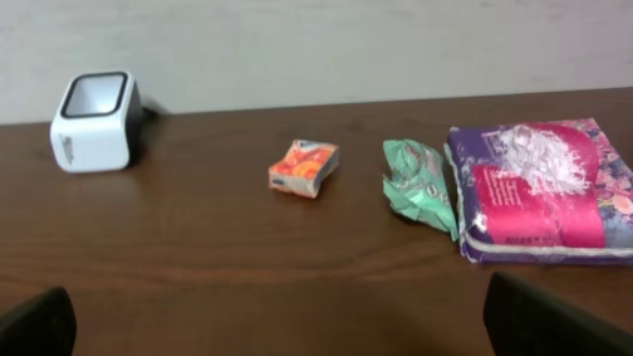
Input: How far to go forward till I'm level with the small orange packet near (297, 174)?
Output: 29 centimeters.
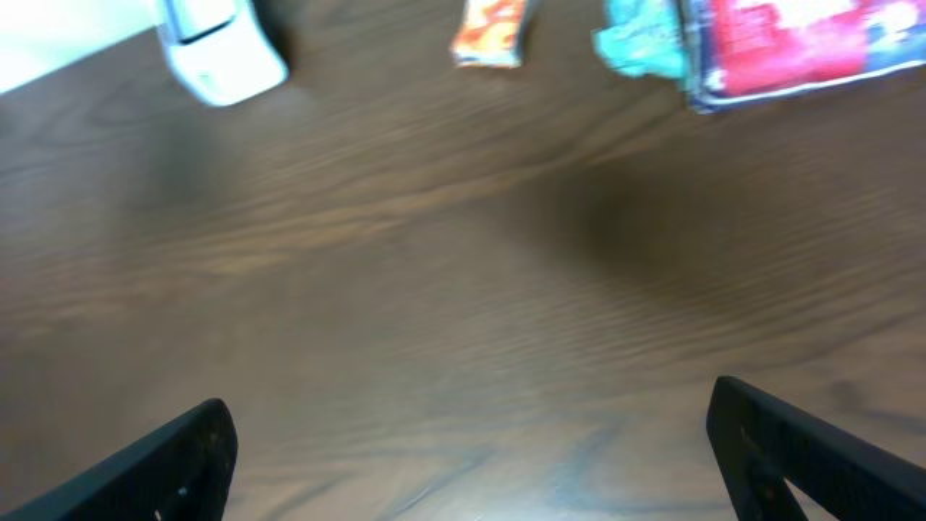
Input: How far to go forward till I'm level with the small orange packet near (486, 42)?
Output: 34 centimeters.
